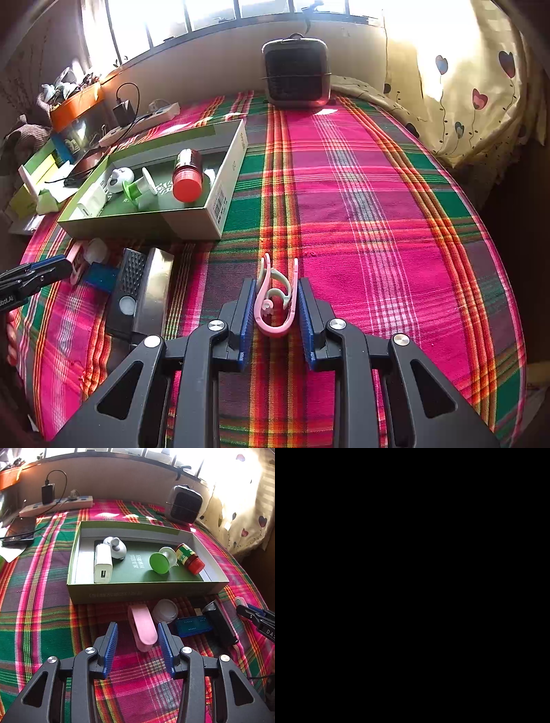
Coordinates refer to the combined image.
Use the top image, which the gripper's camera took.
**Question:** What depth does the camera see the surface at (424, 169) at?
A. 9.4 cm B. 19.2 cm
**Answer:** B

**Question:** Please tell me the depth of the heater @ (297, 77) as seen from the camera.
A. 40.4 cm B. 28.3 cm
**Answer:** B

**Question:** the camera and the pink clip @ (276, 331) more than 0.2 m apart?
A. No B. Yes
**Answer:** A

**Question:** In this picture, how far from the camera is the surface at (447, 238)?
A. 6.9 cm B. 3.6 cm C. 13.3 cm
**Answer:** C

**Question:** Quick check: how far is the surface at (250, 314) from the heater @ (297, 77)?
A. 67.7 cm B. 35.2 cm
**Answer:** B

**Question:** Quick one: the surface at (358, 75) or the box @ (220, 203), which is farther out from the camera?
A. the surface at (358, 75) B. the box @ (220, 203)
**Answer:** A

